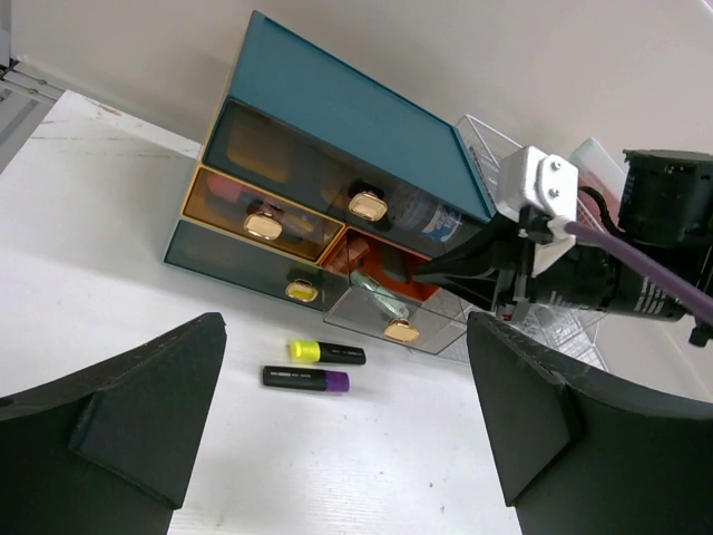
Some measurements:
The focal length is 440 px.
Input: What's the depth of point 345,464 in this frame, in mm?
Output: 472mm.
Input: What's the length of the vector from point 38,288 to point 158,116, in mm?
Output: 372mm.
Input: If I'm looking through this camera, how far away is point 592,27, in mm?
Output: 642mm.
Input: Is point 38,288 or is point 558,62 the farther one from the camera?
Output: Point 558,62.
